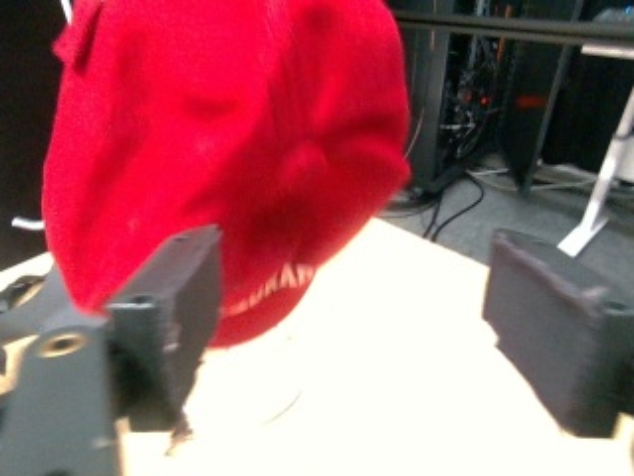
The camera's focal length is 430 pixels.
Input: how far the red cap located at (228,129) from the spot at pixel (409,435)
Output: 0.33m
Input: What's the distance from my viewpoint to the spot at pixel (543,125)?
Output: 1.51m
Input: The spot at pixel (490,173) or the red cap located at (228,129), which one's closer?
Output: the red cap located at (228,129)
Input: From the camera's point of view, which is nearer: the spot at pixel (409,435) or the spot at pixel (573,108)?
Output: the spot at pixel (409,435)
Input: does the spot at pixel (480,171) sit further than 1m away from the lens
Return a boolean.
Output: true
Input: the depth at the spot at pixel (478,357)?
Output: 0.43m
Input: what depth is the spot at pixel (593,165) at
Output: 1.95m
